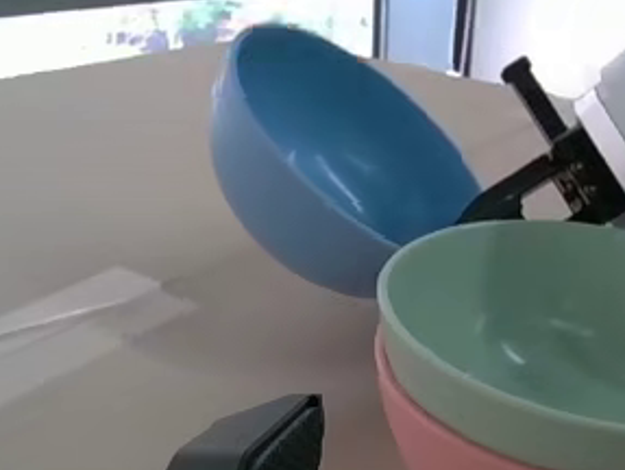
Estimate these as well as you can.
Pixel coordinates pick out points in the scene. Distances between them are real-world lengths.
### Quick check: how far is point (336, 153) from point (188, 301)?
0.098 metres

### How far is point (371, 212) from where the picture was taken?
0.406 metres

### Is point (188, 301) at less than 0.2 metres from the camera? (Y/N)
N

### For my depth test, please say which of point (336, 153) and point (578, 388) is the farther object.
point (336, 153)

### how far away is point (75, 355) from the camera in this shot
0.366 metres

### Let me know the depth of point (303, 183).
0.306 metres

